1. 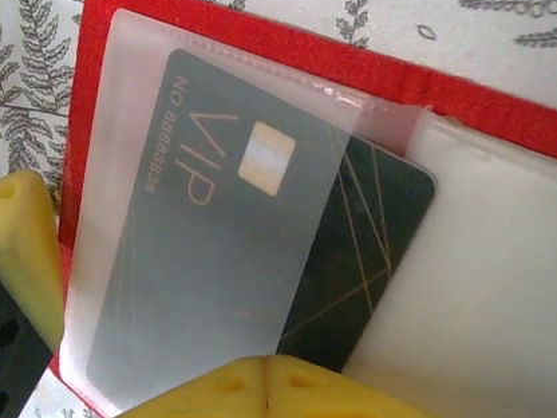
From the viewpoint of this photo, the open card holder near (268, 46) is 9.4 cm away.
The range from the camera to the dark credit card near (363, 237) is 9.0 cm.
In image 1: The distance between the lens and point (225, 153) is 10.1 cm.
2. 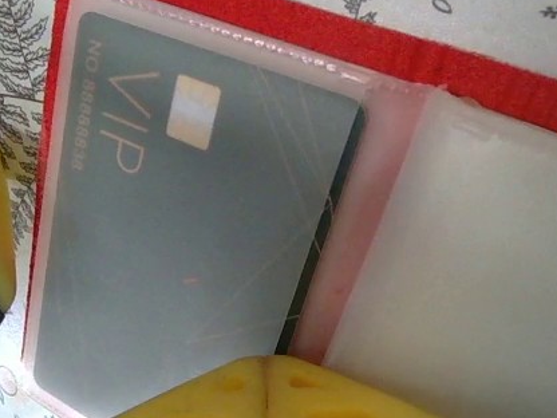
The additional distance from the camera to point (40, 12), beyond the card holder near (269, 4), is 2.6 cm.
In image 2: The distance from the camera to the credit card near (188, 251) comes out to 9.9 cm.
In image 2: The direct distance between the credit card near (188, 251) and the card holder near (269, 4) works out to 4.7 cm.
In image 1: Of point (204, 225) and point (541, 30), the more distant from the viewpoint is point (204, 225).
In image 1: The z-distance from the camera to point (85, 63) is 11.7 cm.
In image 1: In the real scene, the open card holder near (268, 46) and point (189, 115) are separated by 2.2 cm, point to point.
